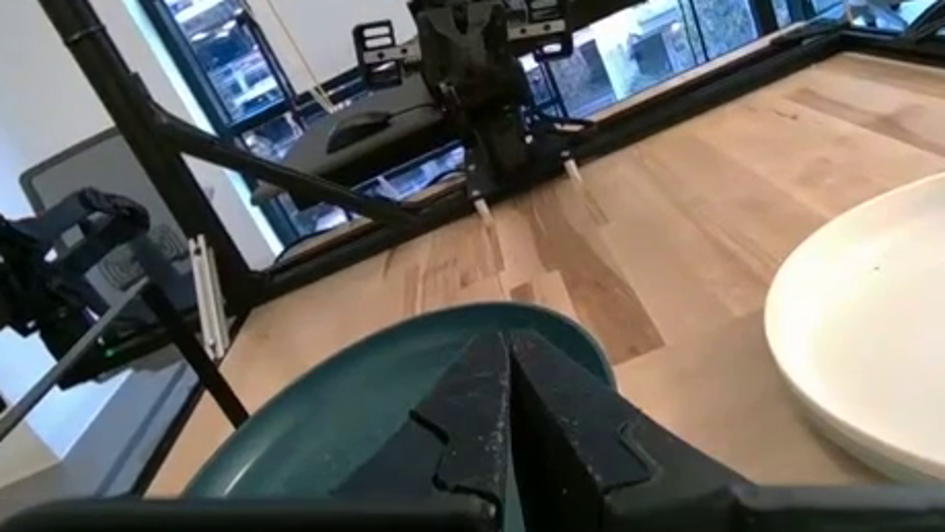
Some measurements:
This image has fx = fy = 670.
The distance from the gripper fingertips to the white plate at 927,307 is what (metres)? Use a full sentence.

The gap from the gripper tips to the white plate at 927,307 is around 0.254 m.

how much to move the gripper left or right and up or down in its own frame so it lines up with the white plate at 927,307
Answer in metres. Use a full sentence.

The sideways and vertical offset from the gripper's axis to the white plate at 927,307 is 0.191 m right and 0.067 m down.

